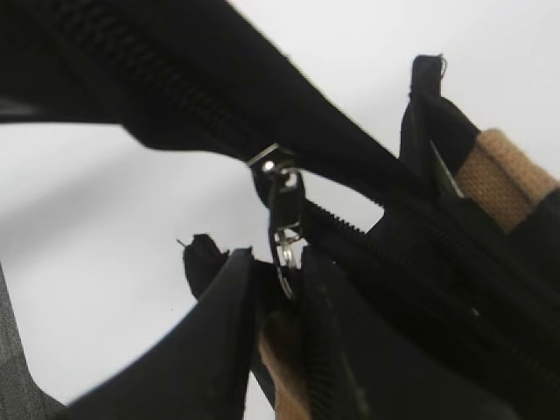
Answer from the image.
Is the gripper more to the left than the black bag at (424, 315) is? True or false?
true
